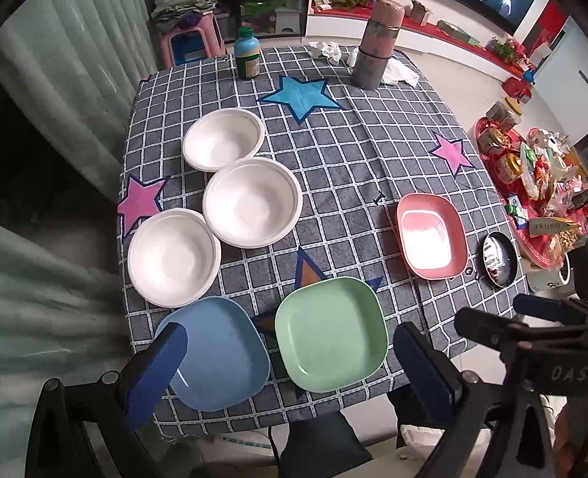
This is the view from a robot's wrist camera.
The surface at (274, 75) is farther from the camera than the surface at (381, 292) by 123 mm.
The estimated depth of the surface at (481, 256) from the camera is 392 mm.
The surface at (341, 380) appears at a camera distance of 320 mm.
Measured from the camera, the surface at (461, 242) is 381 mm away.
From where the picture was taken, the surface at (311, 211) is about 389 mm away.
